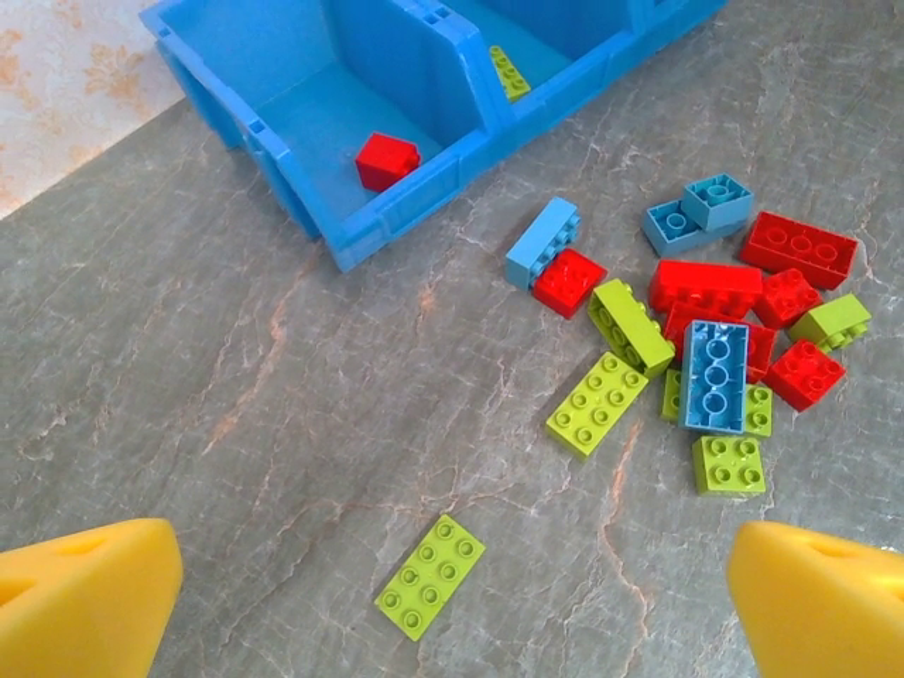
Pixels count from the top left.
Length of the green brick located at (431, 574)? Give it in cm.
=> 6.4 centimeters.
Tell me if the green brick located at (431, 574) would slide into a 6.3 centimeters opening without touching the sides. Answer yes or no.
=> yes
